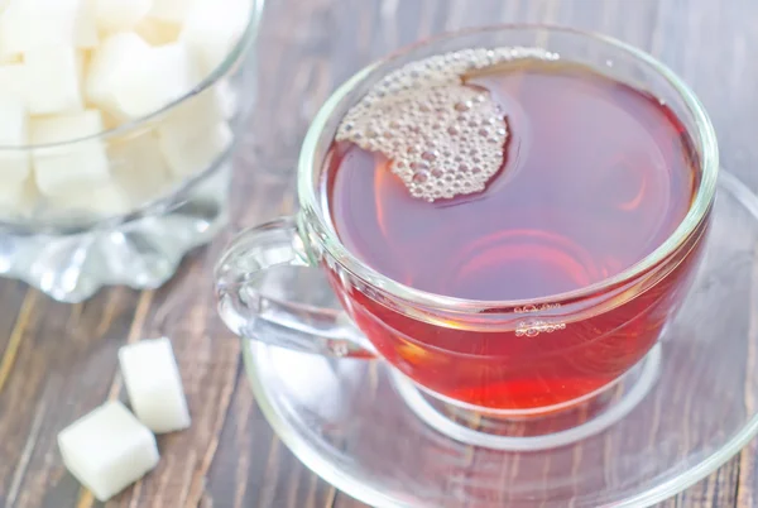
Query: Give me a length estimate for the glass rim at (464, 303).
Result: 3.5 inches
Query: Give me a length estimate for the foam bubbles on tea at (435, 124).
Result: 2.1 inches
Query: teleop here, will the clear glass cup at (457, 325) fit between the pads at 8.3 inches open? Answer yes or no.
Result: yes
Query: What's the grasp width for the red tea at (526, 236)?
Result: 3.2 inches
